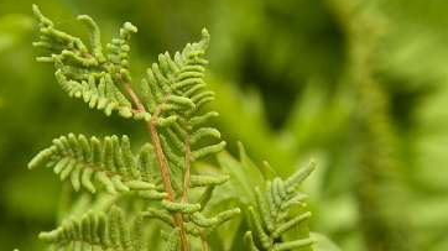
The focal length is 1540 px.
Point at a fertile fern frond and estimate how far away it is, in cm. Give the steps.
Pixel: (103, 165)
Opposite edges: (40, 152), (159, 177)
Span in the image = sqrt((159 - 40)**2 + (177 - 152)**2) = 122 px
Real span ~ 4.1 cm
Depth = focal length * real span / span in the image = 1540 * 4.1 / 122 = 51.8 cm
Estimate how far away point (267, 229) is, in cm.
54.9
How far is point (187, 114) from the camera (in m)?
0.537
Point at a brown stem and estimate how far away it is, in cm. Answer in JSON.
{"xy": [170, 193], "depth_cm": 53.2}
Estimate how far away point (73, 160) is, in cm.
52.5
